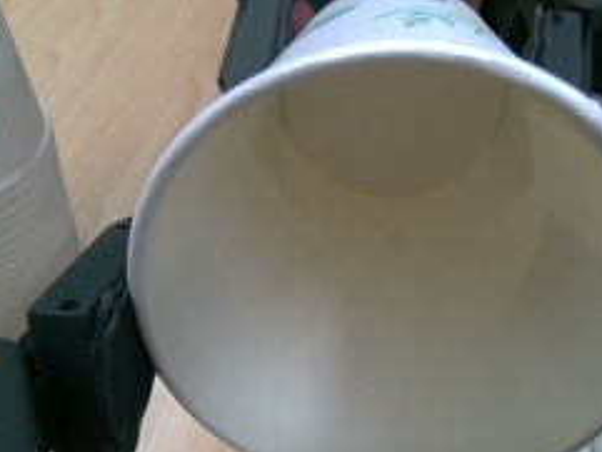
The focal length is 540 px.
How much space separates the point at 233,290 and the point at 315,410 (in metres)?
0.025

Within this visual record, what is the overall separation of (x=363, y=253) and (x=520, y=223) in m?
0.033

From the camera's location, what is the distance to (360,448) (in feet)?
0.295

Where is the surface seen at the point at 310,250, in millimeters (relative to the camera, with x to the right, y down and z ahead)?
(2, 5, 111)

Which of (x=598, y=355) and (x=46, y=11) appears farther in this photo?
(x=46, y=11)

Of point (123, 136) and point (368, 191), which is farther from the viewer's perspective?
point (123, 136)

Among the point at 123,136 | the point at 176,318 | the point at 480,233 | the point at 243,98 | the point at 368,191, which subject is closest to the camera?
the point at 243,98

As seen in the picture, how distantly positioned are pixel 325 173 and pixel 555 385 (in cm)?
6.6

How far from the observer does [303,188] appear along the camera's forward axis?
119 mm

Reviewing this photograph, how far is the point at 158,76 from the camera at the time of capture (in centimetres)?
38.0

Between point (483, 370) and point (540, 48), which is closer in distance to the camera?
point (483, 370)

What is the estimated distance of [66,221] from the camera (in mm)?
228

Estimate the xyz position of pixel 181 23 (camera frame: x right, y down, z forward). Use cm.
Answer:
(-9.4, -15.8, 42.6)

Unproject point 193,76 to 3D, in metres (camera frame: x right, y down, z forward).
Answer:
(-0.076, -0.107, 0.387)

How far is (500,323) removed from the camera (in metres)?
0.094

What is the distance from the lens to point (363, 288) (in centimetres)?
11.0

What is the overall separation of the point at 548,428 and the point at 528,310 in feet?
0.062

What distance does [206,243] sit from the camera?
0.088 meters

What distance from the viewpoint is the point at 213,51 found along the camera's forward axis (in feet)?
1.345

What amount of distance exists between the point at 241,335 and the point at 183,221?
0.024 metres

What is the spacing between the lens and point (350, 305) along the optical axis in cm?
10.6

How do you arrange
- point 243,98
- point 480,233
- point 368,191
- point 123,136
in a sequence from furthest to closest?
point 123,136, point 368,191, point 480,233, point 243,98

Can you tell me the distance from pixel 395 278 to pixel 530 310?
0.028m
